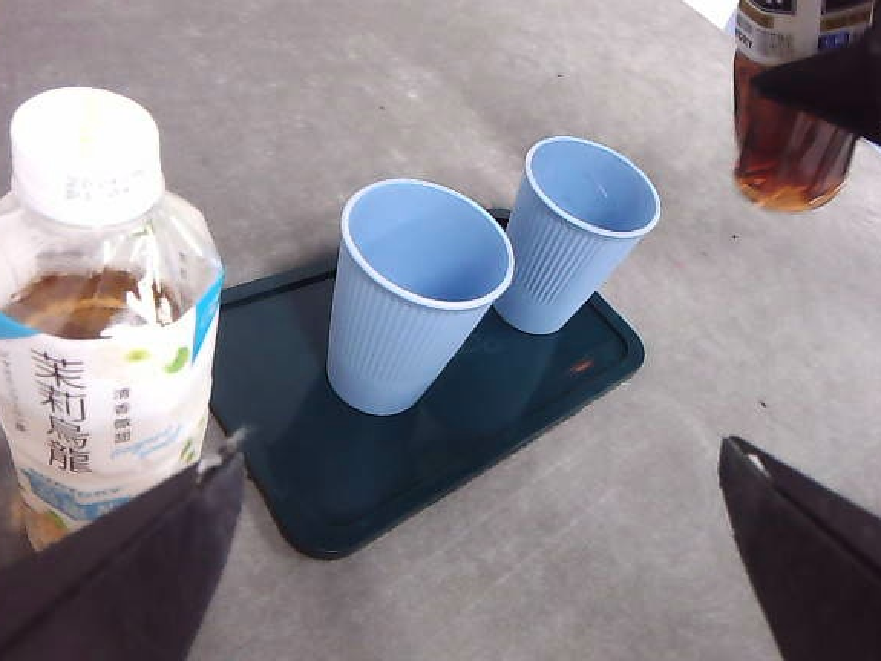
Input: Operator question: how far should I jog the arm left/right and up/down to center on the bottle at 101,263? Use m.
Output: Roughly 0.095 m to the left and 0.018 m up.
